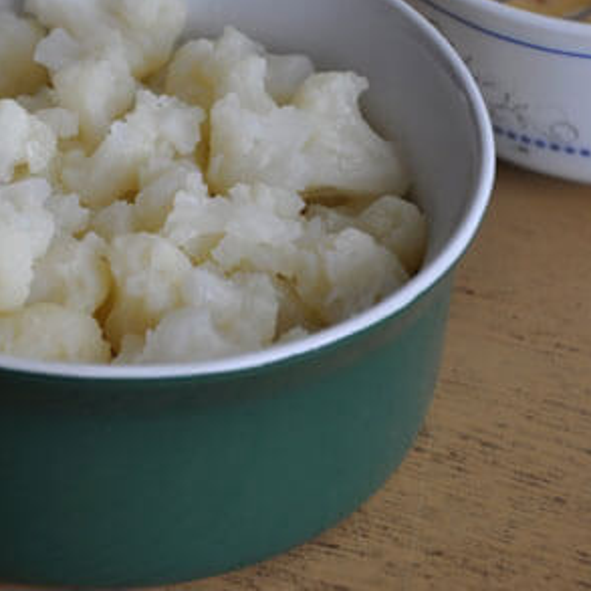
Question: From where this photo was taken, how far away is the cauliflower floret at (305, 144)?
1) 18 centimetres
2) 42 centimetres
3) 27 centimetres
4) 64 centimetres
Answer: 4) 64 centimetres

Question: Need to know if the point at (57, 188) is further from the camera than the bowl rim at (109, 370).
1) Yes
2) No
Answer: 1) Yes

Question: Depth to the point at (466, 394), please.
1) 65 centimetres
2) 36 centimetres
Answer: 1) 65 centimetres

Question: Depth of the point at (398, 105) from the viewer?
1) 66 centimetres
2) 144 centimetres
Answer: 1) 66 centimetres

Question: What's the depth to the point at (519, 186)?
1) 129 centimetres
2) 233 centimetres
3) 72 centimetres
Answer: 3) 72 centimetres

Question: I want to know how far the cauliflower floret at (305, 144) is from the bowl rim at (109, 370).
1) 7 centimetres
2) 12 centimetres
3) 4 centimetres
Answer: 2) 12 centimetres

